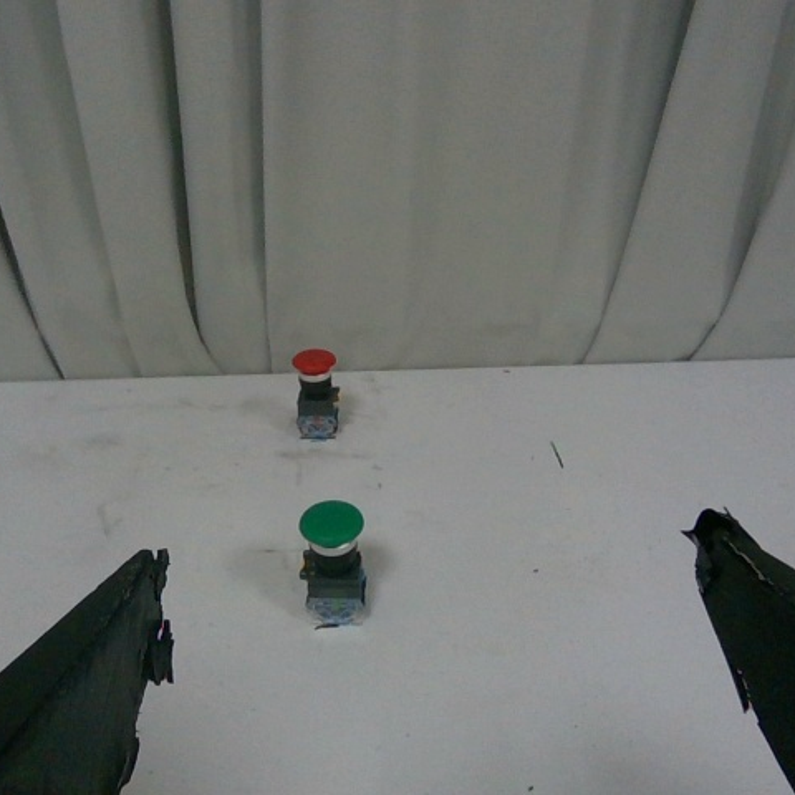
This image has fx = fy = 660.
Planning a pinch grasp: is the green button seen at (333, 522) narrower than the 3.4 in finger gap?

yes

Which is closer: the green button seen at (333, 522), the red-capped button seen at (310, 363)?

the green button

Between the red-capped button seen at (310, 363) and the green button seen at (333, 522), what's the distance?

about 20.9 cm

